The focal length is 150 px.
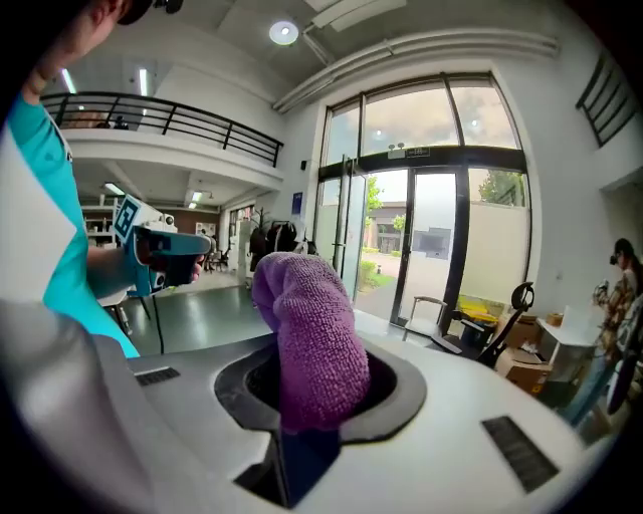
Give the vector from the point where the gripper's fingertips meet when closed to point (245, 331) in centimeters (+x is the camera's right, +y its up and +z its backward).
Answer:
(-107.6, -102.3, -170.4)

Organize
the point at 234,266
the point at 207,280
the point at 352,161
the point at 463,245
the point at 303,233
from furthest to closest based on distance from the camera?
the point at 234,266 → the point at 207,280 → the point at 303,233 → the point at 352,161 → the point at 463,245

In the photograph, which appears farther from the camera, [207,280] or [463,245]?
[207,280]

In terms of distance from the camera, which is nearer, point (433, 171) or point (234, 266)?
point (433, 171)

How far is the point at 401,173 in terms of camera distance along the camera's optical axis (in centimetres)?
212.7

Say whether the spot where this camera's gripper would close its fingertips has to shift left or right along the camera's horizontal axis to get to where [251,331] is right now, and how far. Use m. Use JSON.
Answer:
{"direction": "left", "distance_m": 0.992}

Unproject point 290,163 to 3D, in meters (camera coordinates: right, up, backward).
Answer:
(-0.781, 2.123, -3.180)

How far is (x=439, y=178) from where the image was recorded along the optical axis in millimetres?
1715

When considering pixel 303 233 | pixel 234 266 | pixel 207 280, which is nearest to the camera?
pixel 303 233

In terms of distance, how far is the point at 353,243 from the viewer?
7.746 ft

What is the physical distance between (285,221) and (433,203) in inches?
106.98

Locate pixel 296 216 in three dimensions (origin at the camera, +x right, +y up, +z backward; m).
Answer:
(-0.569, 0.781, -3.059)

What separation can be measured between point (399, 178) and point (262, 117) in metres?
3.513

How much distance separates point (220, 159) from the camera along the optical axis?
2269mm

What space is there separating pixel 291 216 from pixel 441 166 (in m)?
2.843

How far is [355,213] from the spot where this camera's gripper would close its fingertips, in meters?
2.350

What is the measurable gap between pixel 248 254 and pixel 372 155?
115.58 inches

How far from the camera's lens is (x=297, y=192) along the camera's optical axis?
306.0 cm

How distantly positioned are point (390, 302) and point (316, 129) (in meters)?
3.772

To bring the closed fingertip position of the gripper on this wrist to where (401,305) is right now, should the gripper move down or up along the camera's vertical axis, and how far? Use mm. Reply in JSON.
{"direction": "down", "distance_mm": 751}

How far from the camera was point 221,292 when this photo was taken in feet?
9.607

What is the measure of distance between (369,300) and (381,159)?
7.998 ft

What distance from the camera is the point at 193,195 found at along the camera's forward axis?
3376 millimetres

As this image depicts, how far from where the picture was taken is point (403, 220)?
2.155 meters

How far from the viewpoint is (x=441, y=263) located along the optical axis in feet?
5.792

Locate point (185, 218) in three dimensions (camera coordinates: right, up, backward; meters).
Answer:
(-5.973, 1.530, -5.057)

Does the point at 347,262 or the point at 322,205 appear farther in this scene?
the point at 322,205
